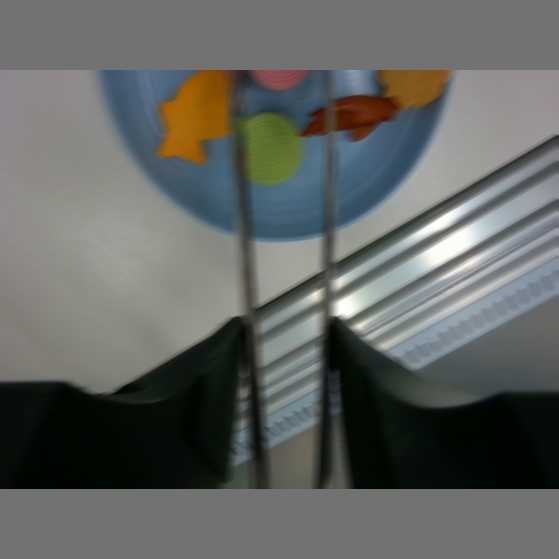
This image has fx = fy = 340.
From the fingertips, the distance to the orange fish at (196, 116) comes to 0.136 m.
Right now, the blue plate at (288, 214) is 0.111 m from the gripper tips.
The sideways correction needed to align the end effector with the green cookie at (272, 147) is 0.009 m left.
